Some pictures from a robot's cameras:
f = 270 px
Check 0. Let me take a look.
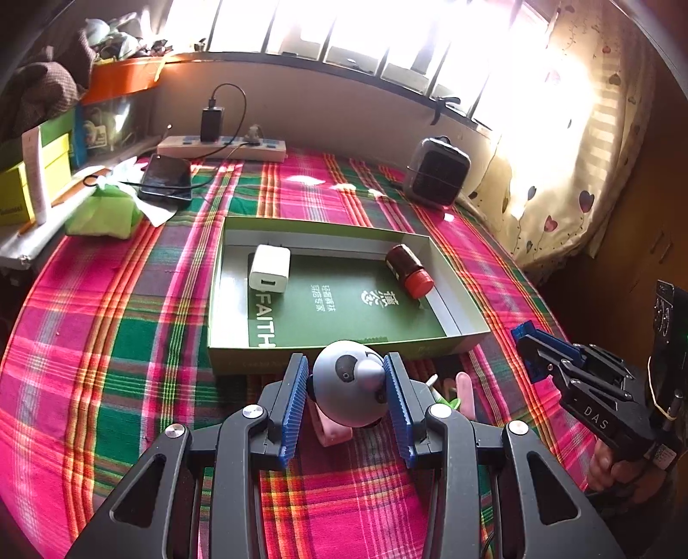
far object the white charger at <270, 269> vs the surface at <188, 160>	surface at <188, 160>
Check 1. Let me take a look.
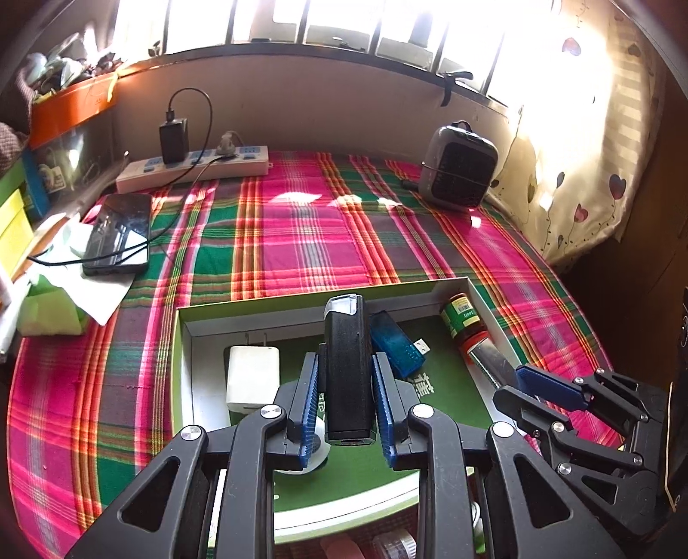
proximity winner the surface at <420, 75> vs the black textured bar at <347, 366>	black textured bar at <347, 366>
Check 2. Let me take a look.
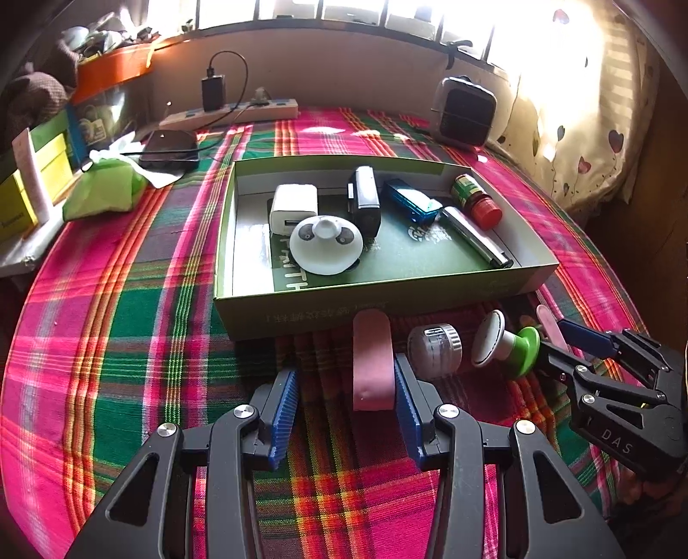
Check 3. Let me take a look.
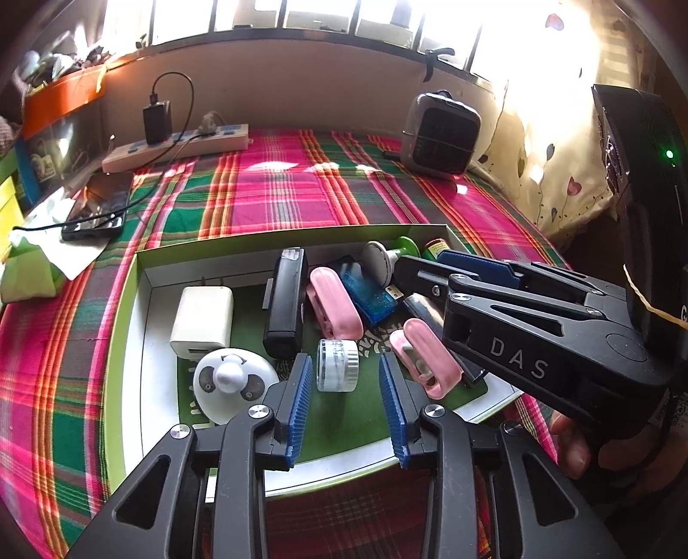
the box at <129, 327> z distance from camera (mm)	115
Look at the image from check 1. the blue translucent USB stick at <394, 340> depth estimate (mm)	191
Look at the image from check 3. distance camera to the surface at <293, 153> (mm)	352
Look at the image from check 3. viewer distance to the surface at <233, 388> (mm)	109
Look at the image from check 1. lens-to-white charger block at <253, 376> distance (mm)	148
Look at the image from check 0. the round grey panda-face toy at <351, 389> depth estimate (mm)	111
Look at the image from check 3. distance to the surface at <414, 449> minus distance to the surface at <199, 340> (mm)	-54
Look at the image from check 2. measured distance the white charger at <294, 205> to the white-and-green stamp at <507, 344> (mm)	158
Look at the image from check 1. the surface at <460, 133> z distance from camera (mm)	313
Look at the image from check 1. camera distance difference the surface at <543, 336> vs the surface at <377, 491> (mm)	119
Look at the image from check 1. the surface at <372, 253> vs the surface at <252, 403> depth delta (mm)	145
